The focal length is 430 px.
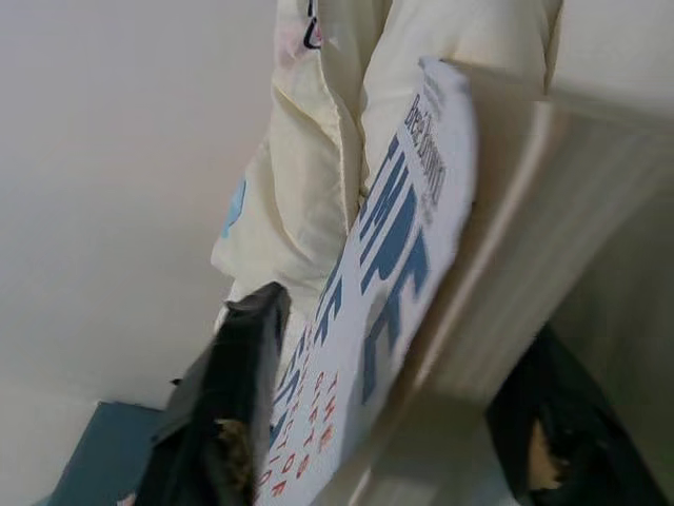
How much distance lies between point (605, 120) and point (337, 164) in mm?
194

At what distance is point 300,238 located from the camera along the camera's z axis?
10.69 inches

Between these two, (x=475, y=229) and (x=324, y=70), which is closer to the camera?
(x=475, y=229)

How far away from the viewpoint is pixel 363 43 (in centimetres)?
26.3

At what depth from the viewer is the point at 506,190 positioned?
0.06m

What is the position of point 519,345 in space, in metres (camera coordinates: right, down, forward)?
(0.029, 0.016, 0.067)

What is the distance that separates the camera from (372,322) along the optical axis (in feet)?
0.35

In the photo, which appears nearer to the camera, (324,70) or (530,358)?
(530,358)

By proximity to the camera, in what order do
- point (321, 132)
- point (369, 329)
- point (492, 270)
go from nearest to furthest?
point (492, 270)
point (369, 329)
point (321, 132)

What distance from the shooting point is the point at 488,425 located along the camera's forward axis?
7.5 centimetres

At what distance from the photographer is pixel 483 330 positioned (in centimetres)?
6.6

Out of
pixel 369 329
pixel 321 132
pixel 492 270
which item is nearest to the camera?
pixel 492 270

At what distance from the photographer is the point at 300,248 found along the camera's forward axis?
0.28 meters

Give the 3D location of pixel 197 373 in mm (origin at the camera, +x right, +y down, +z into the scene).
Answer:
(-24, 22, 72)

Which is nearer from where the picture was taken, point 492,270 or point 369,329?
point 492,270

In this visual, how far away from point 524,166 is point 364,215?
0.477ft

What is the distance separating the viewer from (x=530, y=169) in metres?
0.06

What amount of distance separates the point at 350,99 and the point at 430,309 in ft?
0.71

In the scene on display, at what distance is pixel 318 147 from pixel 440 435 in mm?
202

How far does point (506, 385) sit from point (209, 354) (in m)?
0.05

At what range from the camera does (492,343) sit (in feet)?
0.22

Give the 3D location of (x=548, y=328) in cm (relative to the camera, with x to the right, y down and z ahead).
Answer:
(3.6, 1.4, 7.3)
